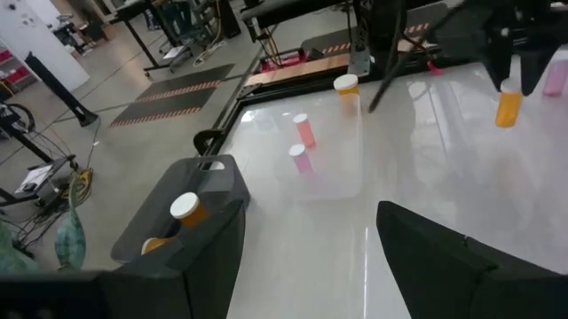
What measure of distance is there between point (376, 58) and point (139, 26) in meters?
5.073

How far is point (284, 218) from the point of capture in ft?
1.447

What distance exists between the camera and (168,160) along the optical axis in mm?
2381

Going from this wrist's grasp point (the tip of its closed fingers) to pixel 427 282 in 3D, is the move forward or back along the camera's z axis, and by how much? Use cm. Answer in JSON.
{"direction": "back", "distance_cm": 3.5}

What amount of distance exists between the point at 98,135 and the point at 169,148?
4.771 feet

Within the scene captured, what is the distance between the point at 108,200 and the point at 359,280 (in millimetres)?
2444

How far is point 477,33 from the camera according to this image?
260mm

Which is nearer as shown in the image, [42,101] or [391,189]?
[391,189]

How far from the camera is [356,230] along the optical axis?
38.3cm

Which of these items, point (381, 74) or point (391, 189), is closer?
point (391, 189)

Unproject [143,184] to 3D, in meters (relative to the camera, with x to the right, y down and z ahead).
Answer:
(-1.124, 0.177, 2.243)

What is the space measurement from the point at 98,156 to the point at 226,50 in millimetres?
2074

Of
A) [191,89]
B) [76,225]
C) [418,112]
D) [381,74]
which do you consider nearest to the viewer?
[76,225]

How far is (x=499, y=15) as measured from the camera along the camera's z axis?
0.847 ft

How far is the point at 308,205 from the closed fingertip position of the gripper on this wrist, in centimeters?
33.8

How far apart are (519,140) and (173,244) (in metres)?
0.480

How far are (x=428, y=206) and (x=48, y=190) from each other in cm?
324.1

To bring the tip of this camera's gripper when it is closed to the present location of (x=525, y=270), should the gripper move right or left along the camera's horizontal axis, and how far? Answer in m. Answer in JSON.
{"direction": "right", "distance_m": 0.039}

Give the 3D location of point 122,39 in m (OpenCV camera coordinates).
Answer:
(-3.124, -2.346, 5.430)

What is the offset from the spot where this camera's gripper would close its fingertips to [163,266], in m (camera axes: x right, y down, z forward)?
(-0.036, 0.003, -0.050)

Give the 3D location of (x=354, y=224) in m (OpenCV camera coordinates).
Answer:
(0.092, 0.085, 0.391)

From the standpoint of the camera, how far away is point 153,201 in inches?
18.21

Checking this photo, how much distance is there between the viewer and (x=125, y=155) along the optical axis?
2724 millimetres

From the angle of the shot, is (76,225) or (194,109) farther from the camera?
(194,109)

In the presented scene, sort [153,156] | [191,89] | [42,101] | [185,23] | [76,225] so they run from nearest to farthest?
[76,225] → [153,156] → [191,89] → [185,23] → [42,101]

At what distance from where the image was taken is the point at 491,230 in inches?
12.68

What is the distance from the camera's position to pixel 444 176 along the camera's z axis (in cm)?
39.4
